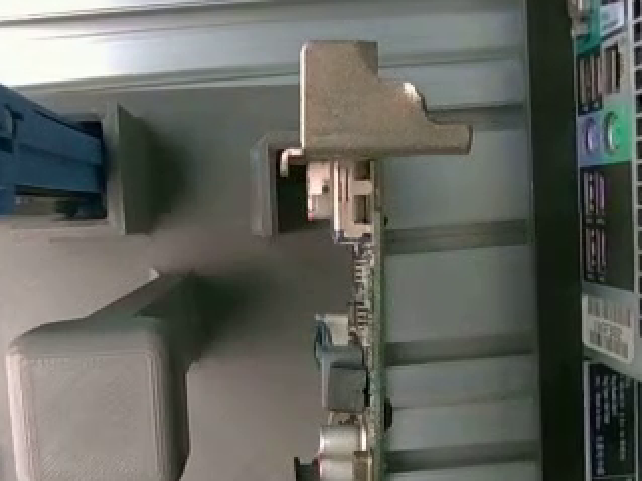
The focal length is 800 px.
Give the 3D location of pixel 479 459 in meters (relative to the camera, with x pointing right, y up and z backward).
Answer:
(0.058, -0.080, -0.283)

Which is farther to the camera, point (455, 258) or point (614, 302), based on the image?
point (455, 258)

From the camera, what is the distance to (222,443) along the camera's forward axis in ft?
0.89

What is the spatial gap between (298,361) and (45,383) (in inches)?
5.86

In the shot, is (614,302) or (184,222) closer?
(614,302)

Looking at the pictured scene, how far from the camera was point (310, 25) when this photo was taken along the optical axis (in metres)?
0.27

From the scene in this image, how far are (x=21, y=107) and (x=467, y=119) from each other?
16.4 cm

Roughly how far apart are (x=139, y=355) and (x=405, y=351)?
0.537ft

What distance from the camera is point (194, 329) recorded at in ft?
0.81

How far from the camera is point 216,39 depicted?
272 millimetres

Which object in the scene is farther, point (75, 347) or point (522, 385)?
point (522, 385)

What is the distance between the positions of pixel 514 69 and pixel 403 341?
100mm

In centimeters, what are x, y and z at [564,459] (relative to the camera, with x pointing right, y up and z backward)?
(8.4, -7.6, -27.0)

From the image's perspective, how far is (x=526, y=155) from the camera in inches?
10.53

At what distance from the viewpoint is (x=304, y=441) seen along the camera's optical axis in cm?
27.2

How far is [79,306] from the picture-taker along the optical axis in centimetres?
26.6

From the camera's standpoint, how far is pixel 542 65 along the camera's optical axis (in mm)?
261

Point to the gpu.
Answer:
(359, 343)
